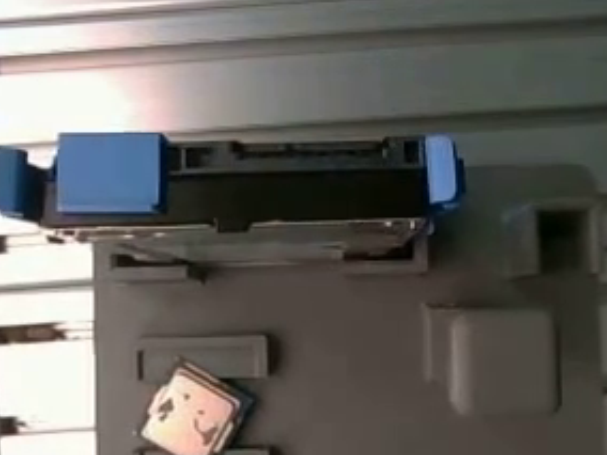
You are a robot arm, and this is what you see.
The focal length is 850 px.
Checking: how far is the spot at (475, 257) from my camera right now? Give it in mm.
365 millimeters, roughly.
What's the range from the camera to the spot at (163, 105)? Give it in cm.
Around 38.2 centimeters.
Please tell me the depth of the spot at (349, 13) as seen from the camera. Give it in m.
The spot at (349, 13) sits about 0.382 meters away.
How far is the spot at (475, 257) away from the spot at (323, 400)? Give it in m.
About 0.090 meters.
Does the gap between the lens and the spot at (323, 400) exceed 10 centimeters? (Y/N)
Y.
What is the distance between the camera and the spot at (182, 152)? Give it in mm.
Somewhere near 222 millimeters.
